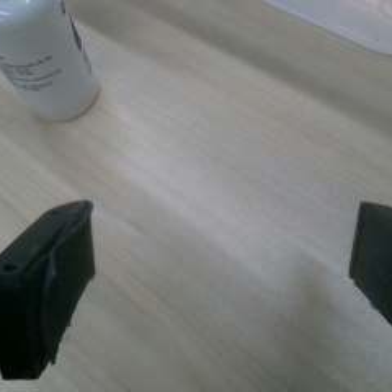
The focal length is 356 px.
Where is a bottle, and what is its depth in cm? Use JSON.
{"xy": [33, 54], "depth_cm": 11.3}
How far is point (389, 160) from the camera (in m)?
0.133
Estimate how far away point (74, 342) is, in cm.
11.4
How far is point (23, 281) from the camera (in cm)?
6.0
